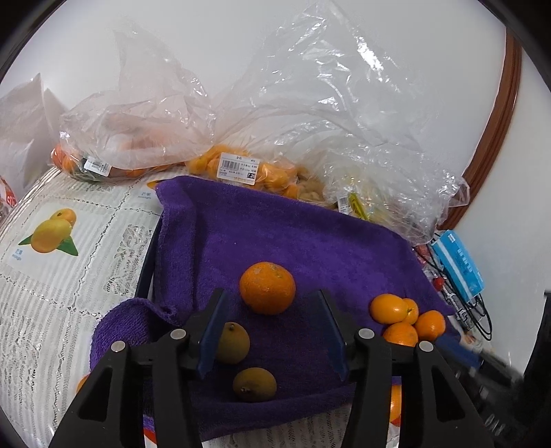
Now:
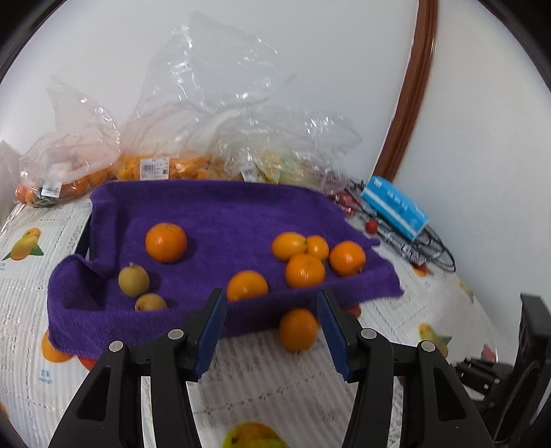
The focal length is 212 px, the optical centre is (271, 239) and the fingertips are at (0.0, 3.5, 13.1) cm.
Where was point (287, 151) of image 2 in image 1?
[390, 190]
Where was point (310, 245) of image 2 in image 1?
[407, 311]
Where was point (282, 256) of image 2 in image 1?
[382, 321]
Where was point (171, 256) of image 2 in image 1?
[275, 310]
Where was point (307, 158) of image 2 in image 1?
[411, 205]
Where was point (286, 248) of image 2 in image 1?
[388, 314]
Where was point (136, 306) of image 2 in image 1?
[238, 385]
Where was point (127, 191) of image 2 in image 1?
[205, 193]
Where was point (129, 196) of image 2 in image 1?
[206, 199]
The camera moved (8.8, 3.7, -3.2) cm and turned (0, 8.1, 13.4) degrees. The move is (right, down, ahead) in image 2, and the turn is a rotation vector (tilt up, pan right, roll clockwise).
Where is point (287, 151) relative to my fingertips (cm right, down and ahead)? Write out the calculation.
In image 1: (390, 190)
Lens distortion: too large to triangulate
Depth by eye ≈ 31.5 cm
Right of the camera ≈ 2.4 cm
Down from the camera ≈ -13.9 cm
From the fingertips = (right, down, depth) - fingertips = (2.4, -13.9, 31.5) - (0.0, 3.5, 13.1) = (2.4, -17.4, 18.4) cm
Between the fingers? no
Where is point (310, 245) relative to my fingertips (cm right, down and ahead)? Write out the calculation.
In image 1: (407, 311)
Lens distortion: too large to triangulate
Depth by eye ≈ 24.0 cm
Right of the camera = (x - centre x) * depth / focal length = (310 - 271) * 24.0 / 212 = 4.4 cm
Down from the camera = (y - centre y) * depth / focal length = (245 - 239) * 24.0 / 212 = 0.7 cm
From the fingertips = (right, down, depth) - fingertips = (4.4, 0.7, 24.0) - (0.0, 3.5, 13.1) = (4.4, -2.8, 10.9) cm
Between the fingers? no
